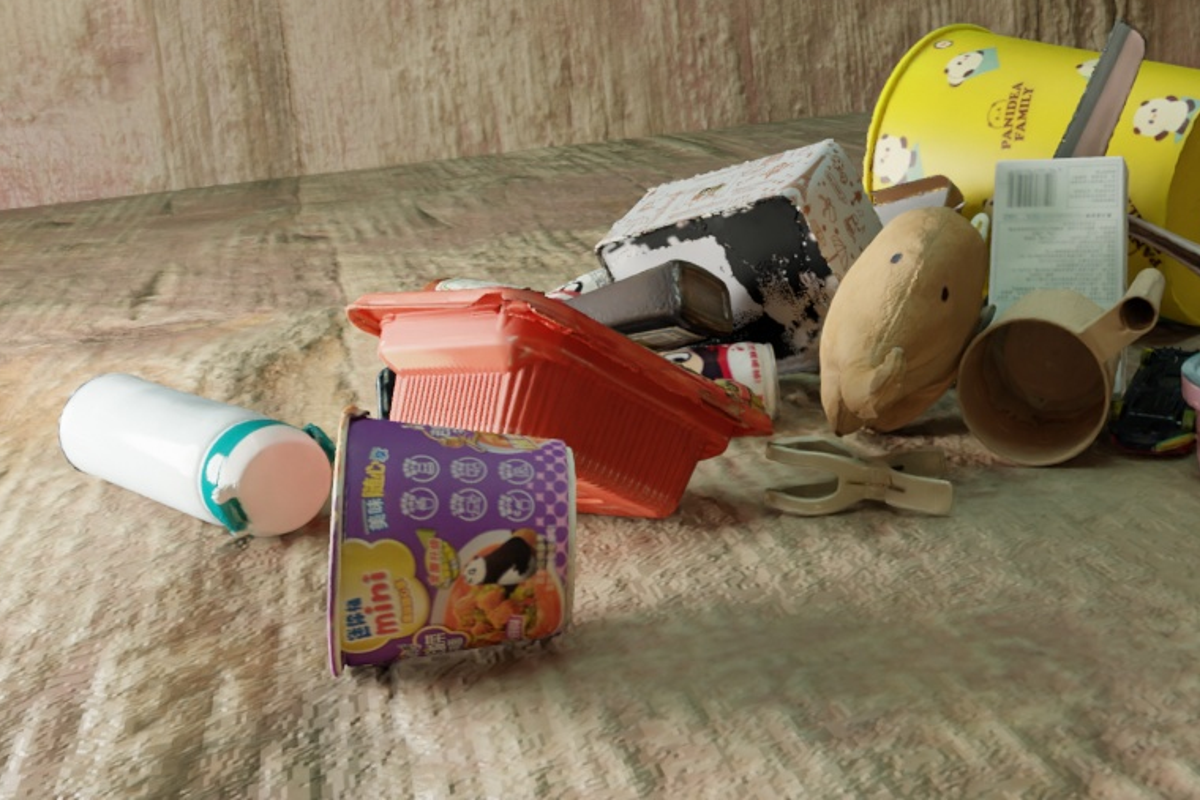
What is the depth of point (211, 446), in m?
0.805
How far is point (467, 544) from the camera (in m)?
0.573
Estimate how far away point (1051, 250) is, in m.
0.910
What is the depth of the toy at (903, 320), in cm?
79.7
